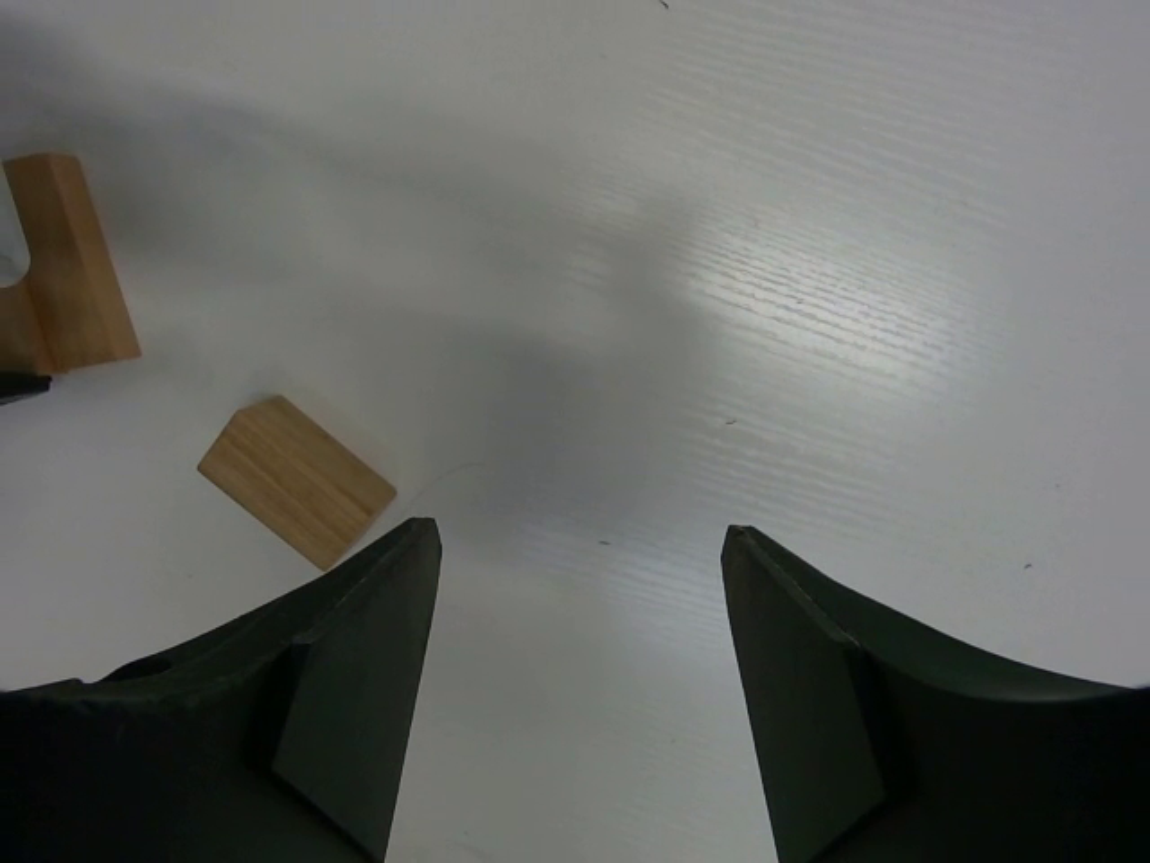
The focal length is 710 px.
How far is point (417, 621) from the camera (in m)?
0.134
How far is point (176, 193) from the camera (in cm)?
25.4
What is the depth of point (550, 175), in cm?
24.1
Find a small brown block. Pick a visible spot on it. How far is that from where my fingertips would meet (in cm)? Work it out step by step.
Where the fingertips would meet: pixel (574, 543), depth ≈ 14.9 cm
Small brown block: pixel (274, 459), depth ≈ 24.7 cm
Ahead = object depth − fingertip depth = 24.7 − 14.9 = 9.8 cm
Right of the fingertips ≈ -10.7 cm
Down from the fingertips ≈ -1.5 cm
Total distance = √(ahead² + right² + down²) = √(9.8² + (-10.7)² + (-1.5)²) = 14.6 cm
